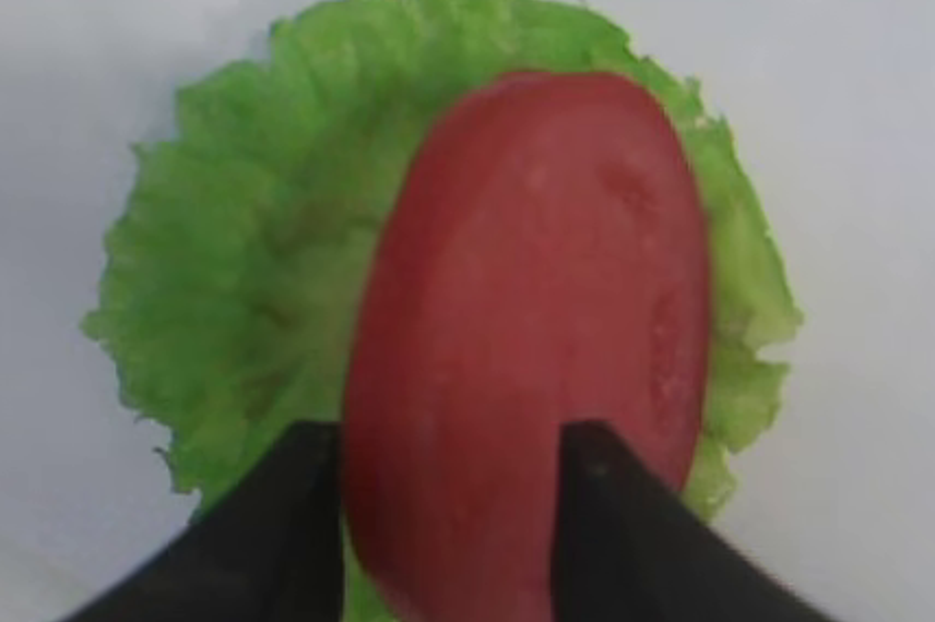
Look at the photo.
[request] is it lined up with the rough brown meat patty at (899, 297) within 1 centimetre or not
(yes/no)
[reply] No rough brown meat patty in view, so I can't say.
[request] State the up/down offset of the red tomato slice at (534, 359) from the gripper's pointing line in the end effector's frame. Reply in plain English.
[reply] It's 1.8 centimetres up.
